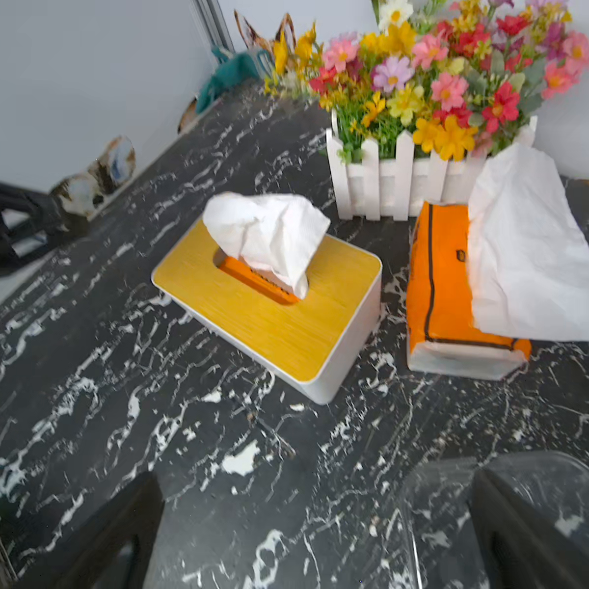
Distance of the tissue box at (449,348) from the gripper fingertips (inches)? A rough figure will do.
About 9 inches.
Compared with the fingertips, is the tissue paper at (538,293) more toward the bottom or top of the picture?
The tissue paper at (538,293) is closer to the top edge than the fingertips.
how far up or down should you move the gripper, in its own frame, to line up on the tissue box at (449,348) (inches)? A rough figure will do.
The TCP, moving up or down in the gripper's own frame to center on the tissue box at (449,348), needs to go 3 inches down.
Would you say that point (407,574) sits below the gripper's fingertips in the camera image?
Yes.
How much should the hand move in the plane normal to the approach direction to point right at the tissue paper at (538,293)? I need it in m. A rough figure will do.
The gripper should go 0.17 metres to the right and 0.02 metres down.
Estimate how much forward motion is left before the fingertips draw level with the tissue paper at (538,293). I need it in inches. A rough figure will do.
7 inches from the fingertips.
